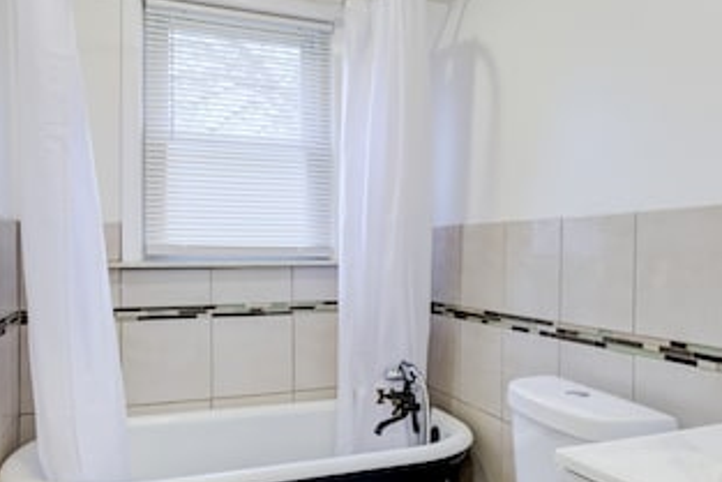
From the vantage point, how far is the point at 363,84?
2.47 meters

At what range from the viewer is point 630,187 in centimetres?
157

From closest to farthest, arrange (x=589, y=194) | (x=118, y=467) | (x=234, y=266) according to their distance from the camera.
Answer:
1. (x=589, y=194)
2. (x=118, y=467)
3. (x=234, y=266)

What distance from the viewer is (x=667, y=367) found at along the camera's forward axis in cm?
144

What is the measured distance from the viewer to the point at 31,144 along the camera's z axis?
1.98 m

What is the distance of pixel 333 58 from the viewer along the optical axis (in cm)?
283

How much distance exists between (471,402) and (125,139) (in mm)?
1579

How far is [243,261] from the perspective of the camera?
271 centimetres

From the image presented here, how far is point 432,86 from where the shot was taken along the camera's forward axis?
2638mm

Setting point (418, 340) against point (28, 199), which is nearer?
point (28, 199)

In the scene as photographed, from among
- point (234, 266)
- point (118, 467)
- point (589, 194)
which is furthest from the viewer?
point (234, 266)

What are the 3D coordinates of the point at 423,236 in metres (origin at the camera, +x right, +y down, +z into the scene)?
(0.24, -0.02, 2.39)

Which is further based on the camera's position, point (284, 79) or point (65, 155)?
point (284, 79)

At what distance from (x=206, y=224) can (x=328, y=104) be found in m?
0.69

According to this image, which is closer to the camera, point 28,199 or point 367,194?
point 28,199

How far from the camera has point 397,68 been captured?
7.67 feet

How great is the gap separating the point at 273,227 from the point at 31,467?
114cm

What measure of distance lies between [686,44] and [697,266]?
0.50 metres

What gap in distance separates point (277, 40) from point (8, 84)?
3.27 ft

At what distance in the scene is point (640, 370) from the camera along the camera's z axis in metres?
1.53

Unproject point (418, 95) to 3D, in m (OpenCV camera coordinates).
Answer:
(0.22, -0.52, 2.36)

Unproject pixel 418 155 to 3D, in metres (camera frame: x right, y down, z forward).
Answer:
(0.22, -0.30, 2.36)

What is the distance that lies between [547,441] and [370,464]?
2.15 ft
